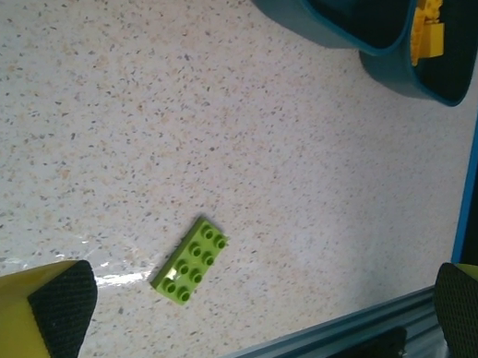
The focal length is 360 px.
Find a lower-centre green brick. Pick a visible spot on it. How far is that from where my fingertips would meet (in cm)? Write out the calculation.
Where the fingertips would meet: at (264, 280), depth ≈ 9.3 cm
Lower-centre green brick: at (191, 260), depth ≈ 28.2 cm
Ahead = object depth − fingertip depth = 28.2 − 9.3 = 18.9 cm
Right of the fingertips ≈ -5.4 cm
Down from the fingertips ≈ 5.3 cm
Total distance = √(ahead² + right² + down²) = √(18.9² + (-5.4)² + 5.3²) = 20.4 cm
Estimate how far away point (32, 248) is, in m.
0.218
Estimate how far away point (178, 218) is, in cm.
28.1
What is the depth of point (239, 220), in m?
0.320
